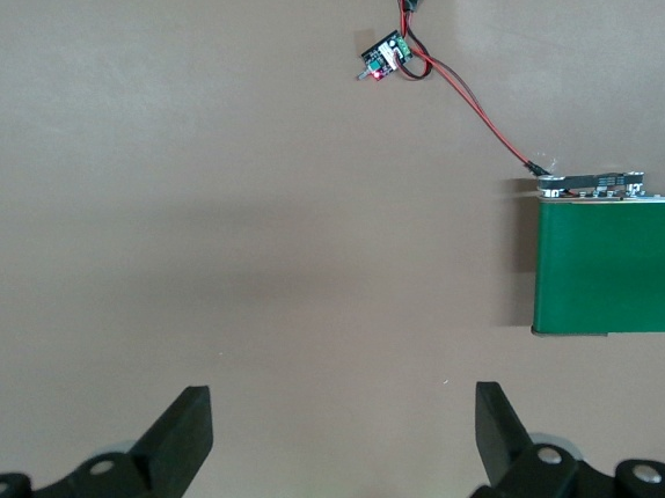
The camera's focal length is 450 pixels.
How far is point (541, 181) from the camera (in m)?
0.47
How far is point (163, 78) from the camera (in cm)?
52.9
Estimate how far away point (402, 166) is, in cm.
53.9
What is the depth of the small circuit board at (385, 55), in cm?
50.5
